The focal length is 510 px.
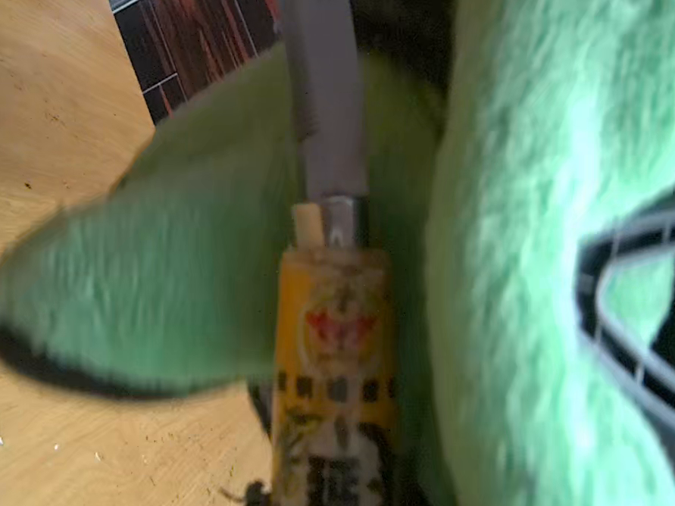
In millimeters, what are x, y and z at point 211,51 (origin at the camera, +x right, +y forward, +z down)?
(-165, 654, -248)

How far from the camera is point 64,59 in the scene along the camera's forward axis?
0.474 m

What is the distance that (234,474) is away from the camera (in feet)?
1.634

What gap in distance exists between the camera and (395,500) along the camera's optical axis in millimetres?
70

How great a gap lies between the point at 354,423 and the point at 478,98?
40mm

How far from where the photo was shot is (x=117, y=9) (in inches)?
26.11

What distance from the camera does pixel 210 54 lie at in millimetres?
654

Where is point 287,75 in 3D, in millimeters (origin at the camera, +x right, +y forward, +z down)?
(-7, 72, -24)

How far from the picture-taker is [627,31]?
0.057 m

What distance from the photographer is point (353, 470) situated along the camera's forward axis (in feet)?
0.219

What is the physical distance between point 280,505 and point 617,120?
0.202ft

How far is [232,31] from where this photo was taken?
0.650 m

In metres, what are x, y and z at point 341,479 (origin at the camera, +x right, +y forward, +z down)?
(0.000, 0.067, 0.027)

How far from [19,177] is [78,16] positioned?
0.837 feet

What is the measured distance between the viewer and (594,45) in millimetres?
56
